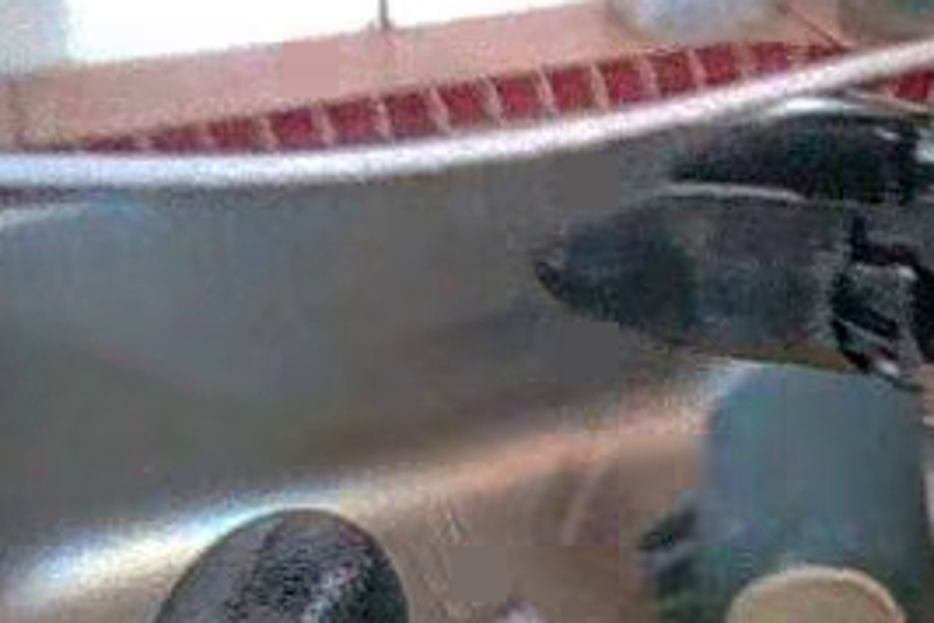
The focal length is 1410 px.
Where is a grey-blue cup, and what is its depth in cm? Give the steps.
Location: (802, 540)
Edges: (695, 502), (928, 528)
Span in pixels = √((928 − 695)² + (528 − 502)²) = 234 px
Real span ≈ 7.6 cm
Distance = focal length × real span / span in pixels = 1410 × 7.6 / 234 = 45.8 cm
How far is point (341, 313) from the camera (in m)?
0.480
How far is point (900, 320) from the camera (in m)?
0.228
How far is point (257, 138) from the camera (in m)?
0.451
